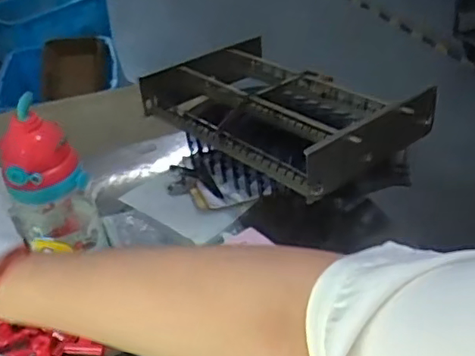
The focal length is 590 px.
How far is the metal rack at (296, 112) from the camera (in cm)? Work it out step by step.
Edges: (138, 78), (397, 151)
Physical span ≈ 33.9 cm
Apparent span = sqrt((397 - 138)^2 + (151 - 78)^2) = 269 px
Depth = focal length * physical span / apparent span = 590 * 33.9 / 269 = 74.4 cm
